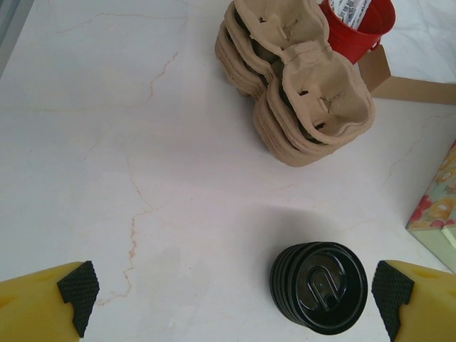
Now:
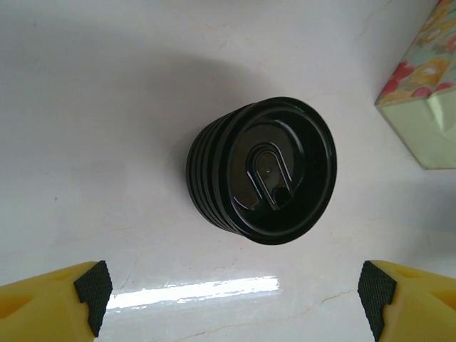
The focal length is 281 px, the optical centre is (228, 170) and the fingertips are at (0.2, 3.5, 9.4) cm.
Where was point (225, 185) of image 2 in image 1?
[295, 294]
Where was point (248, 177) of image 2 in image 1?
[308, 288]
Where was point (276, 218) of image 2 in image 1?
[328, 316]
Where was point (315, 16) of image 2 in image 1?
[351, 171]
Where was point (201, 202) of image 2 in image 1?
[280, 302]
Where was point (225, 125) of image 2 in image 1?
[295, 256]
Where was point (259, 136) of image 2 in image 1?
[315, 262]
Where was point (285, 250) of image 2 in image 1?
out of view
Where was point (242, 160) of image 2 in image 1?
[304, 277]
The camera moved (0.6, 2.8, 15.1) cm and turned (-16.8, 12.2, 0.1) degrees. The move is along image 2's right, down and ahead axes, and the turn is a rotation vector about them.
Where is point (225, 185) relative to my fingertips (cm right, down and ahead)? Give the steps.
In image 1: (295, 294)
Lens distortion: small, but the shift is too small to rely on once the turn is undone
Depth by eye ~ 16.0 cm
Right of the camera = (x - centre x) * depth / focal length = (225 - 228) * 16.0 / 281 = -0.2 cm
Down from the camera = (y - centre y) * depth / focal length = (185 - 170) * 16.0 / 281 = 0.9 cm
From the fingertips = (right, down, depth) - fingertips = (-0.2, 0.9, 16.0) - (0.2, 3.5, 9.4) = (-0.4, -2.6, 6.6) cm
If I closed now, would that point be between the fingertips? no
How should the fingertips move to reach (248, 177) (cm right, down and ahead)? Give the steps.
In image 1: (308, 288)
Lens distortion: small
Without the rotation = (308, 288) rotated by (16.8, -12.2, -0.1) degrees = (242, 197)
Parallax in y = 197 - 177 = 20 px
Pixels from centre = 197 - 170 = 27 px
Depth = (focal length * move down - pixels from centre * move ahead) / parallax = (281 * 2.8 - 27 * 15.1) / 20 = (786.8 - 407.7) / 20 = 379.1 / 20 = 19.0 cm
Right of the camera = (x - centre x) * depth / focal length = (248 - 228) * 19.0 / 281 = 1.4 cm
Down from the camera = (y - centre y) * depth / focal length = (177 - 170) * 19.0 / 281 = 0.5 cm
From the fingertips = (right, down, depth) - fingertips = (1.4, 0.5, 19.0) - (0.2, 3.5, 9.4) = (1.2, -3.0, 9.6) cm
If I closed now, would that point be between the fingertips? no
